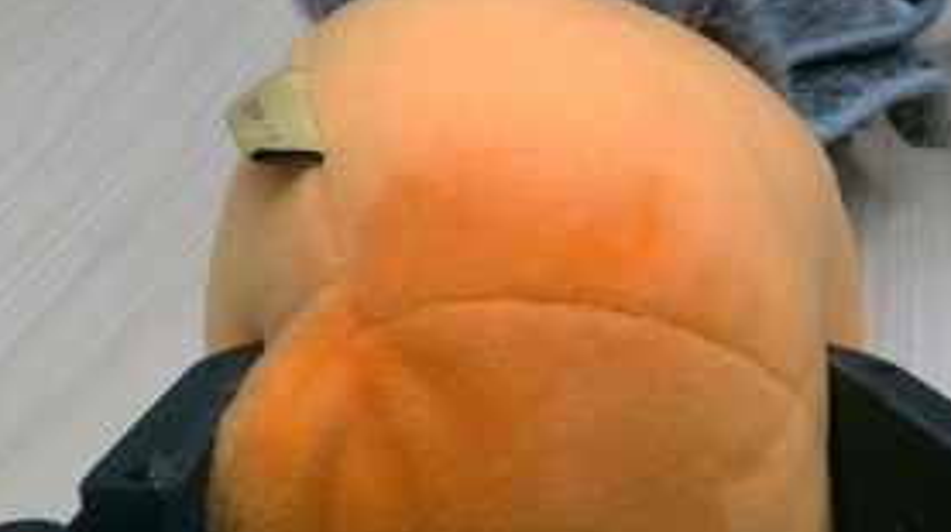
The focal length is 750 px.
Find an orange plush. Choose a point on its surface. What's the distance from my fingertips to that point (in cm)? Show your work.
Where the fingertips would meet: pixel (534, 389), depth ≈ 11.4 cm
Orange plush: pixel (544, 286), depth ≈ 6.8 cm
Ahead = object depth − fingertip depth = 6.8 − 11.4 = -4.6 cm
Right of the fingertips ≈ -0.3 cm
Down from the fingertips ≈ -1.2 cm
Distance = √(ahead² + right² + down²) = √((-4.6)² + (-0.3)² + (-1.2)²) = 4.8 cm
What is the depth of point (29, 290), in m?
0.23
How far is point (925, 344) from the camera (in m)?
0.20
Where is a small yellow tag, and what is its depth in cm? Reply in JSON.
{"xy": [269, 118], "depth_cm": 7.9}
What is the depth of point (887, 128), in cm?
25.7
